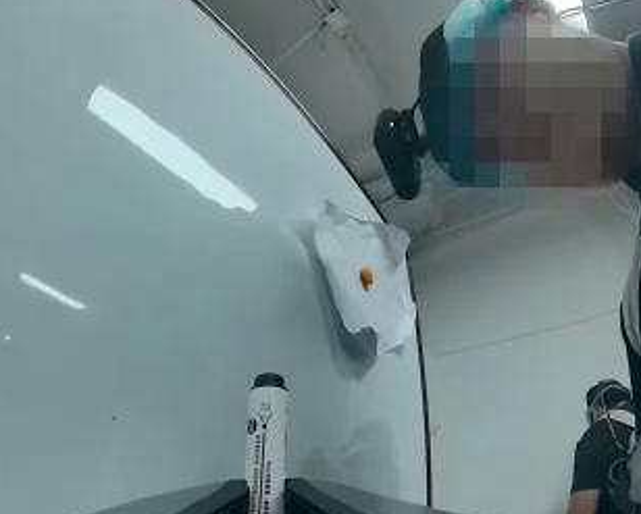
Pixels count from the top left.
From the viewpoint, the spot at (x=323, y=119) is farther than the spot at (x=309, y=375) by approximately 156 cm.
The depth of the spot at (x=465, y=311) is 205 cm.
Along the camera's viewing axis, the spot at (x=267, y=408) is 11 cm out.
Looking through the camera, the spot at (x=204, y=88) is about 30 cm away.
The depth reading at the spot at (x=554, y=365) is 154 cm.
